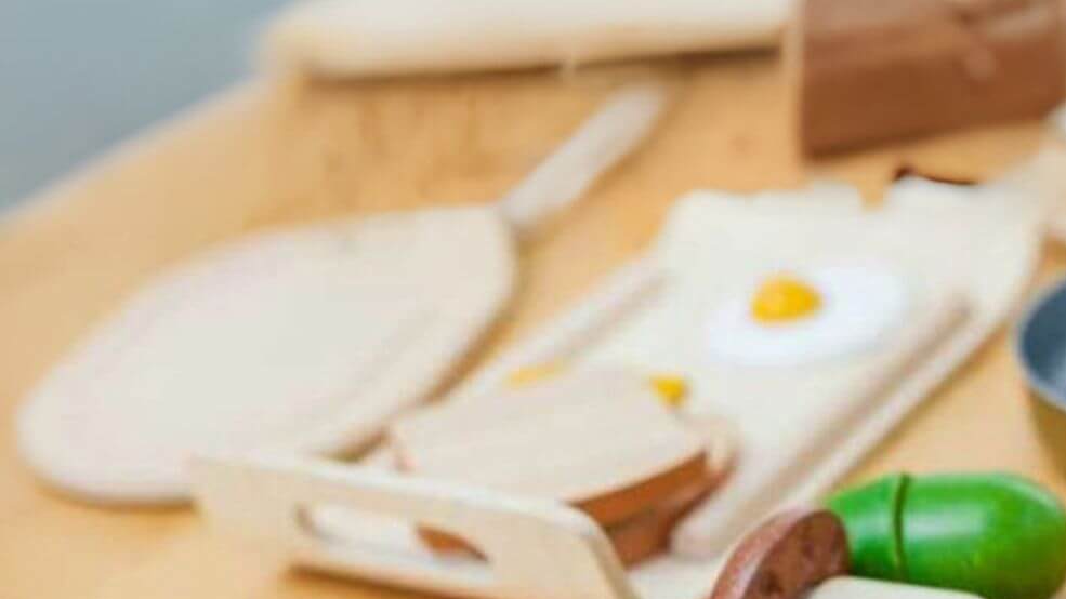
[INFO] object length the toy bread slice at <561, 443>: 7.4 centimetres
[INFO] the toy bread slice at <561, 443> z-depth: 74.9 centimetres
